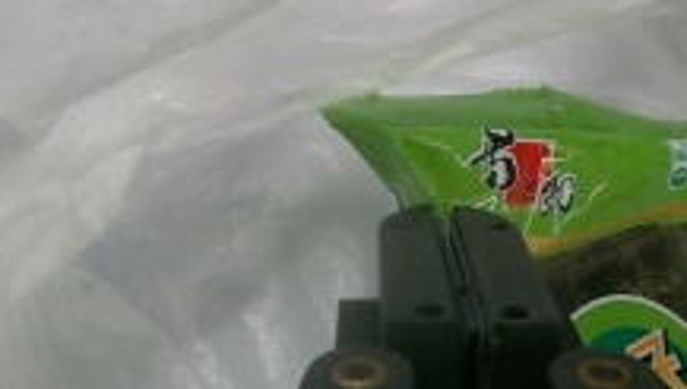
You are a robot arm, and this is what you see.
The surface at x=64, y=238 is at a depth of 139 millimetres.
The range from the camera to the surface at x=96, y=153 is 148 millimetres.
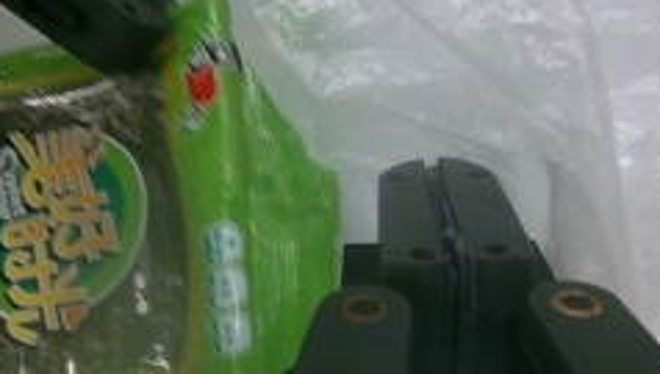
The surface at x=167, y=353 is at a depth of 142 millimetres.
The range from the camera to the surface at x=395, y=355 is 62 millimetres.
